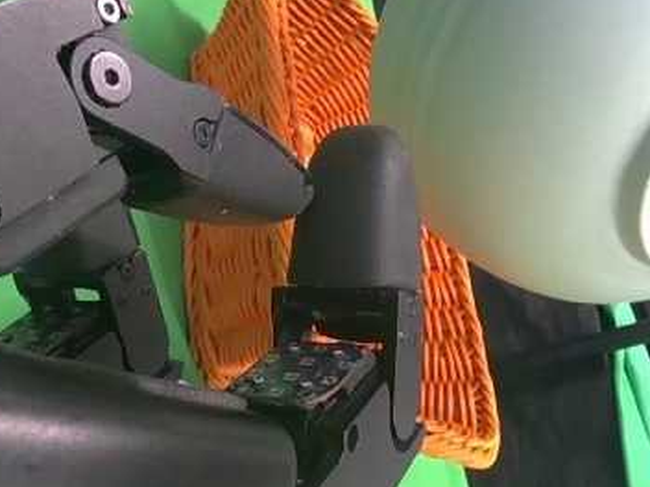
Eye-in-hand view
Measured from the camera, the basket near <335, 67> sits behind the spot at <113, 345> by 32 centimetres.
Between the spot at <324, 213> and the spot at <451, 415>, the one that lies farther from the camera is the spot at <451, 415>.
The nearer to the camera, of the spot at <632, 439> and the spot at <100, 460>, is the spot at <100, 460>.
